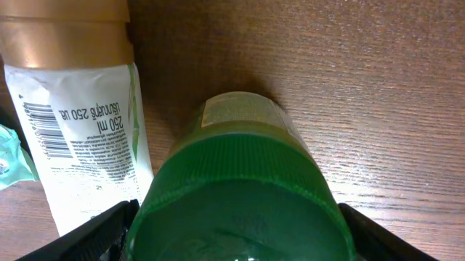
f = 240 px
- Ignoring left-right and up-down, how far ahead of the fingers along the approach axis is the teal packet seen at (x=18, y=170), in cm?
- approx. 4.3 cm
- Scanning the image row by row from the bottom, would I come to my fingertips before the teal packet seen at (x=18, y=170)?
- yes
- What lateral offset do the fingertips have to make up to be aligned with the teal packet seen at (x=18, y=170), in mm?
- 126 mm to the left
